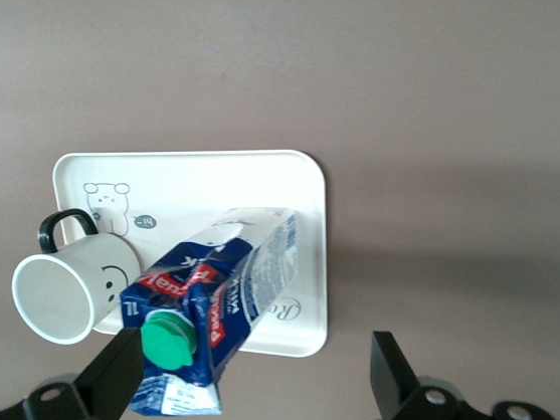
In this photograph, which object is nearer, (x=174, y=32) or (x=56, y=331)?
(x=174, y=32)

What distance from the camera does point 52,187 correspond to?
1.498 feet

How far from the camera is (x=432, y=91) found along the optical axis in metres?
0.33

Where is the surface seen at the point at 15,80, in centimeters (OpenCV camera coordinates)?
(-29.6, -14.5, 43.2)

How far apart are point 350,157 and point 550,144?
164 mm

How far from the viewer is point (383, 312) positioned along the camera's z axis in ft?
1.28

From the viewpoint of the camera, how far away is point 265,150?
377 mm

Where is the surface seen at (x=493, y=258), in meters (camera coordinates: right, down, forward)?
(0.193, 0.044, 0.349)

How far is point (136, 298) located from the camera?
0.23 metres

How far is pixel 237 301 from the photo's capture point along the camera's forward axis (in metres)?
0.26

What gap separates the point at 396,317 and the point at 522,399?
0.471 ft

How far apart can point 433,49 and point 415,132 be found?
69 millimetres

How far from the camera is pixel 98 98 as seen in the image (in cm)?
41.1

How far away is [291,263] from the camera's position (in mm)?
376

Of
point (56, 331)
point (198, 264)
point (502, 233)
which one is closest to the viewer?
point (198, 264)

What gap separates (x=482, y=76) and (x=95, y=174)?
398mm

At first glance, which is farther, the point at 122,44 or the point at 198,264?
the point at 122,44
